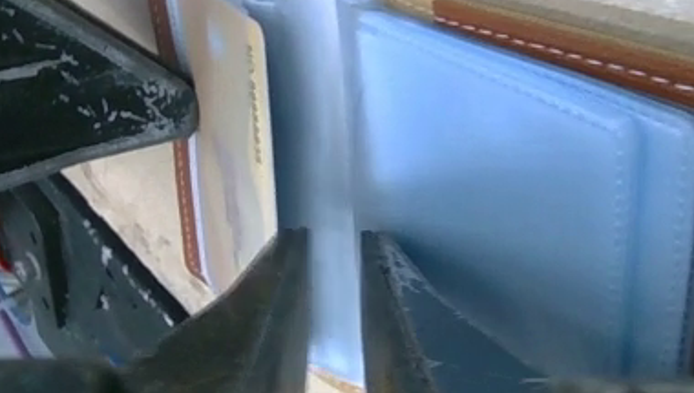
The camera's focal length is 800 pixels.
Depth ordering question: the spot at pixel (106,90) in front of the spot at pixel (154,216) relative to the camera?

Yes.

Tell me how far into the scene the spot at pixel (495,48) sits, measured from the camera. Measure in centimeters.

11.3 centimetres.

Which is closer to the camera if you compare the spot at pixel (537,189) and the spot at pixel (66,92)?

The spot at pixel (537,189).

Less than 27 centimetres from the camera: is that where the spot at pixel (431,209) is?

Yes.

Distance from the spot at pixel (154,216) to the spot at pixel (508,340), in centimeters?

15.8 centimetres.

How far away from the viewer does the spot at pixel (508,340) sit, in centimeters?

13.1 centimetres.

